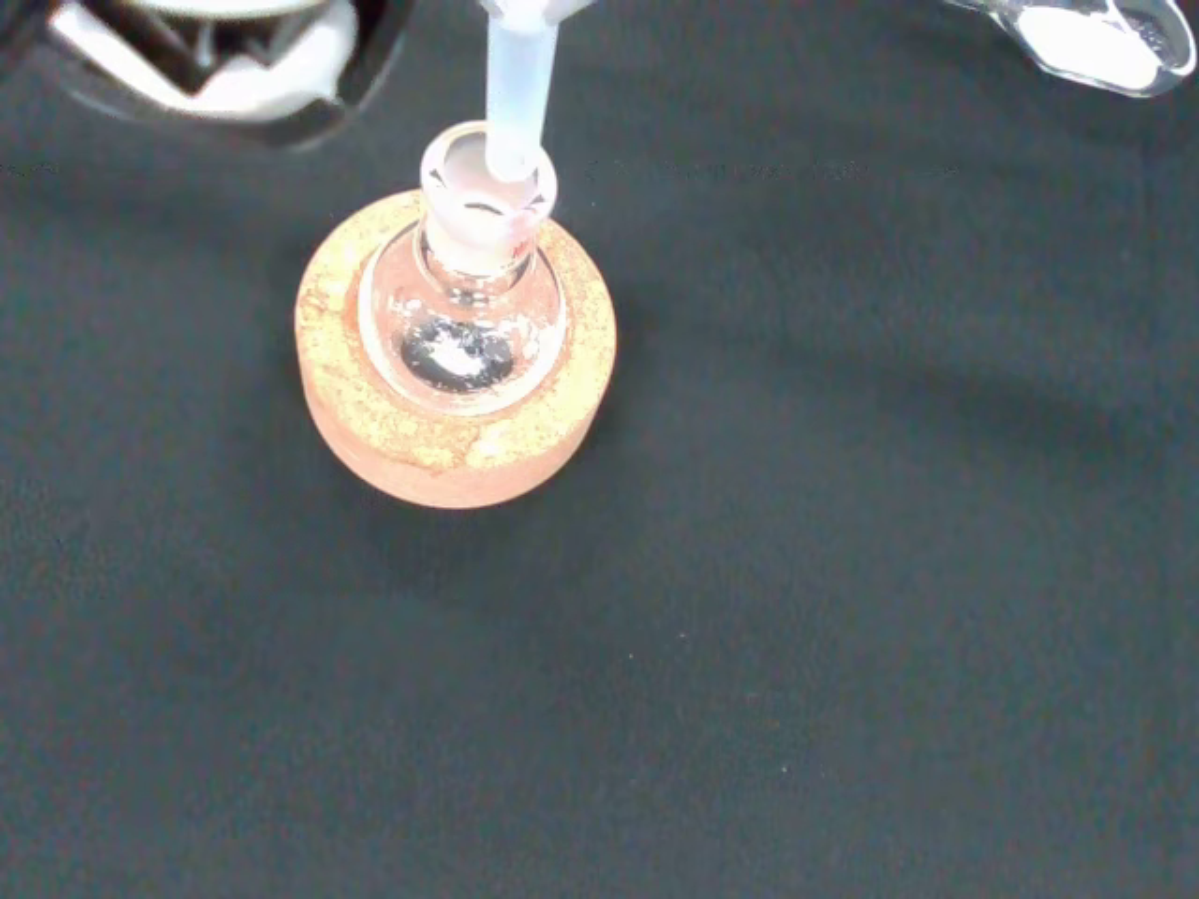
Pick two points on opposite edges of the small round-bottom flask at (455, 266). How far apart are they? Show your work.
Actual size ~ 4.5 cm
Edges: (396, 236), (565, 321)
Apparent size = sqrt((565 - 396)**2 + (321 - 236)**2) = 189 px
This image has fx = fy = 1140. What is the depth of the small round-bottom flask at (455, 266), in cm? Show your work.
Depth = focal length * actual size / apparent size = 1140 * 4.5 / 189 = 27.1 cm
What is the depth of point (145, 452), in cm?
28.5
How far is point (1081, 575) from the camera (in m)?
0.324
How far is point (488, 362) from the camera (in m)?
0.271
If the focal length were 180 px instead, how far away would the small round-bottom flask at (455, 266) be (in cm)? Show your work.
Depth = focal length * actual size / apparent size = 180 * 4.5 / 189 = 4.3 cm
